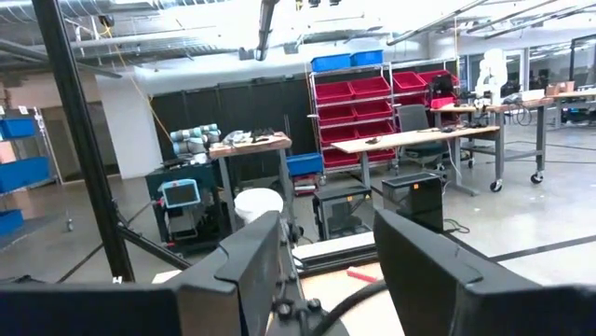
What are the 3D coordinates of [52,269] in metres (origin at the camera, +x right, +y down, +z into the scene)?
(-2.338, 0.946, 2.817)

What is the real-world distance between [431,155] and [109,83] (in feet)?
16.812

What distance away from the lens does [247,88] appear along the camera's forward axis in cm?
457.7

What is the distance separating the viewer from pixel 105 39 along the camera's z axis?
3.886 metres

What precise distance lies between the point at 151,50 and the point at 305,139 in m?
2.723

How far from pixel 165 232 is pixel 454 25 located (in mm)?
5454

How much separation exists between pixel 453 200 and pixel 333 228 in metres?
1.596

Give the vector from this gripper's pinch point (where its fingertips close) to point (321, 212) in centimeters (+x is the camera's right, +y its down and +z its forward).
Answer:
(17.8, 34.2, 241.2)

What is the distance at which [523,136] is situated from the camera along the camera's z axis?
4056 millimetres

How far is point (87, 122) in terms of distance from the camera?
646 mm

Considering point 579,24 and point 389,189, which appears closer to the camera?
point 389,189

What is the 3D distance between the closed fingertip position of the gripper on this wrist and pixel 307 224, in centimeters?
304.8

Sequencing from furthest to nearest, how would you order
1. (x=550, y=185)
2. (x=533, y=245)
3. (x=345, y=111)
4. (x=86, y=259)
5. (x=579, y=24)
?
(x=579, y=24), (x=345, y=111), (x=550, y=185), (x=86, y=259), (x=533, y=245)

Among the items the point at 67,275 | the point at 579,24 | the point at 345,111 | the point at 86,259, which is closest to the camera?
the point at 67,275

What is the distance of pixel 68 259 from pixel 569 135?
7.625 m

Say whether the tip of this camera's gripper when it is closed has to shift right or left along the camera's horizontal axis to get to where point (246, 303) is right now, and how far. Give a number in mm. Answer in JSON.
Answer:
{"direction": "left", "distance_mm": 22}

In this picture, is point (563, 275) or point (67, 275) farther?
point (67, 275)

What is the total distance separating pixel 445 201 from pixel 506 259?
1250 millimetres

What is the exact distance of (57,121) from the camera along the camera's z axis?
477.5 cm

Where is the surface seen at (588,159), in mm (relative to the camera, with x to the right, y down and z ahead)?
(3888, -135, 4005)

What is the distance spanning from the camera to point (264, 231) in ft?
0.275

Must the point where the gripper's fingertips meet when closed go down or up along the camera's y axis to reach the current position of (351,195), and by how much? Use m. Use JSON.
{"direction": "down", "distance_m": 0.204}

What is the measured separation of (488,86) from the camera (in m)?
3.249

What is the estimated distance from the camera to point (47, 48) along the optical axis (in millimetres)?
600

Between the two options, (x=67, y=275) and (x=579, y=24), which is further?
(x=579, y=24)

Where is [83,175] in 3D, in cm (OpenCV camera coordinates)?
(-47.9, 1.5, 66.0)

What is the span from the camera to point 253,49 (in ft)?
16.557
